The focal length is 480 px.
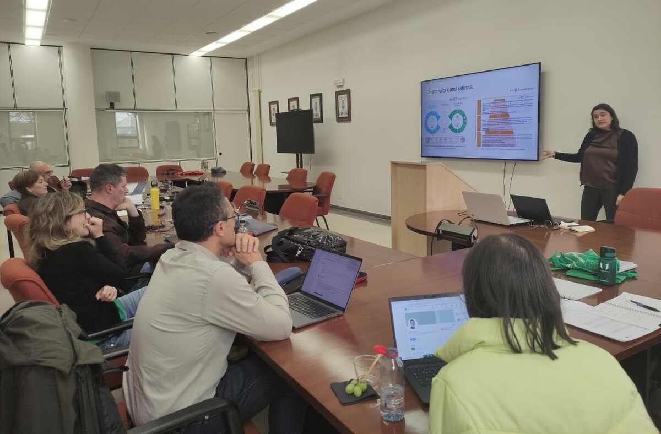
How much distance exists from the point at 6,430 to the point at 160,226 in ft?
8.89

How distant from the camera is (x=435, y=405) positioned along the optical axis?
3.07 feet

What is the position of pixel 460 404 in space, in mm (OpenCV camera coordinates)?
(239, 344, 886)

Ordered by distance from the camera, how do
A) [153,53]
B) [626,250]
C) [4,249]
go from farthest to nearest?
1. [153,53]
2. [4,249]
3. [626,250]

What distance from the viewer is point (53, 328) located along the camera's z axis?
3.59 feet

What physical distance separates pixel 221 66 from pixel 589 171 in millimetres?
8615

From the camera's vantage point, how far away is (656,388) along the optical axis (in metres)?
2.01

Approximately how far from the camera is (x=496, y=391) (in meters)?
0.90

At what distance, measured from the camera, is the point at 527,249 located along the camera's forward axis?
3.47 feet

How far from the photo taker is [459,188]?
4.02m

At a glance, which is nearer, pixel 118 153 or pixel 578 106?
pixel 578 106

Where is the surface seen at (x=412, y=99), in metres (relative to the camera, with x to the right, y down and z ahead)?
(1.12, -1.60, 6.59)

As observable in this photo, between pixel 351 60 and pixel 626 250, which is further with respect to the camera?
pixel 351 60

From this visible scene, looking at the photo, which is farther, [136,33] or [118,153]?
[118,153]

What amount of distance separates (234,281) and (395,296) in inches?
28.4

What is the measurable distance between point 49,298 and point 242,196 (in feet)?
9.83

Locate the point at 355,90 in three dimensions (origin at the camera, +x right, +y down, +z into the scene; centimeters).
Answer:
(40, -203, 770)

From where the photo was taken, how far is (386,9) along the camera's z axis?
6.89 metres

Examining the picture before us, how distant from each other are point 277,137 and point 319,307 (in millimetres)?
7657

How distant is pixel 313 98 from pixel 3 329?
8.07 metres

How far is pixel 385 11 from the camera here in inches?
272

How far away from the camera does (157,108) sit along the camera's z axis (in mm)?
10172

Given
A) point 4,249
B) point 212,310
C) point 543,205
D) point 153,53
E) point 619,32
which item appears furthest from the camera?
point 153,53
